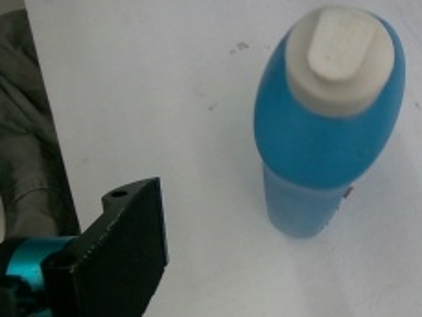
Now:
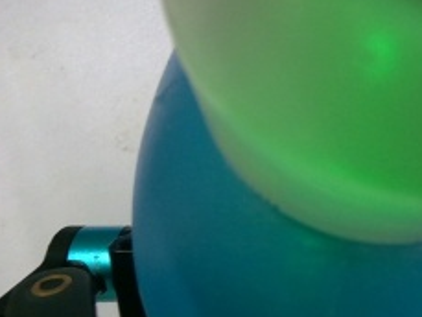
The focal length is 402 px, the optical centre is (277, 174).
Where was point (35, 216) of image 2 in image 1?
[138, 132]
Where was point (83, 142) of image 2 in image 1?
[172, 87]
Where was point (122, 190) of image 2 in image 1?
[196, 122]
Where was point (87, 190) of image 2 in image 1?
[173, 120]
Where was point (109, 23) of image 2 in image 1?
[195, 2]
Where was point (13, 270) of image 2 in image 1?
[123, 165]
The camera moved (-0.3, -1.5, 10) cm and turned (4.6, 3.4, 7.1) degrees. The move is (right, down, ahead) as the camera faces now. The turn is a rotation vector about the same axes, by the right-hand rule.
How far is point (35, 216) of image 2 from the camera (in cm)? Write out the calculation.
In image 1: (138, 132)
Lens distortion: small
With the camera's turn undone = (138, 132) rotated by (-4.6, -3.4, -7.1) degrees = (109, 183)
Disparity in x = 109 − 35 = 74 px
Pixels from centre = 109 − 277 = -168 px
Depth = (focal length × move right − pixels from centre × move ahead) / disparity = (402 × (-0.3) − (-168) × 10) / 74 = (-120.6 − (-1680)) / 74 = 1559.4 / 74 = 21.1 cm
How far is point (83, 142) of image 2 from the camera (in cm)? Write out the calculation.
In image 1: (172, 87)
Lens distortion: small
With the camera's turn undone = (172, 87) rotated by (-4.6, -3.4, -7.1) degrees = (140, 134)
Disparity in x = 140 − 83 = 57 px
Pixels from centre = 140 − 277 = -137 px
Depth = (focal length × move right − pixels from centre × move ahead) / disparity = (402 × (-0.3) − (-137) × 10) / 57 = (-120.6 − (-1370)) / 57 = 1249.4 / 57 = 21.9 cm
